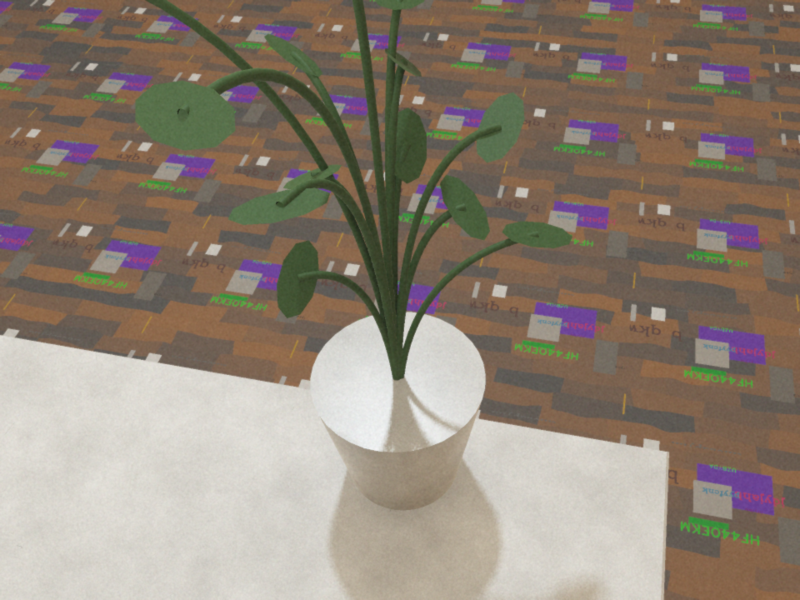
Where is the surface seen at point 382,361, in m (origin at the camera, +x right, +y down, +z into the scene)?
(-0.011, 0.037, 0.507)

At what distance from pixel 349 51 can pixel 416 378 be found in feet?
7.256

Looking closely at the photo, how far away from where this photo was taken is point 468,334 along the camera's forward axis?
1777 mm

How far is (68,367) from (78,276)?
140.6cm

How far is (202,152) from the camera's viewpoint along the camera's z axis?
2246 millimetres

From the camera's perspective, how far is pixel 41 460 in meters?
0.581

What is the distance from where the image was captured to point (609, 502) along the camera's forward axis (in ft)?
1.771

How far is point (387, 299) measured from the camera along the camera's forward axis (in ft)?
1.439

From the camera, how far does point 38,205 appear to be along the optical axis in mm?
2127

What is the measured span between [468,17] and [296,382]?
4.848ft

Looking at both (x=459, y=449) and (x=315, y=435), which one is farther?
(x=315, y=435)

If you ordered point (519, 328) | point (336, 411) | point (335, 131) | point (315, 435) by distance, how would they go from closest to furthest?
point (335, 131)
point (336, 411)
point (315, 435)
point (519, 328)

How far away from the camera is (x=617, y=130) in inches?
87.75

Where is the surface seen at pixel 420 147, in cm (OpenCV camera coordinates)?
(1.0, -7.3, 40.7)

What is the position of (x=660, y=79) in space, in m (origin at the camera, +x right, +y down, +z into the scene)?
(0.734, -0.621, 2.378)

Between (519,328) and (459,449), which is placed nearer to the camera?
(459,449)

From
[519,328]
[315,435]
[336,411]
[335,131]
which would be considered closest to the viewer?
[335,131]

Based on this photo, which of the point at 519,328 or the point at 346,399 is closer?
the point at 346,399

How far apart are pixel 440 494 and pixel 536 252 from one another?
143.9cm

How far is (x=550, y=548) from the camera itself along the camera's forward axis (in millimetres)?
520

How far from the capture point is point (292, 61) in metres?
0.398

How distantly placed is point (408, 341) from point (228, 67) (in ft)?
7.325

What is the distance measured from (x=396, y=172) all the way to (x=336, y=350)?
0.492 ft
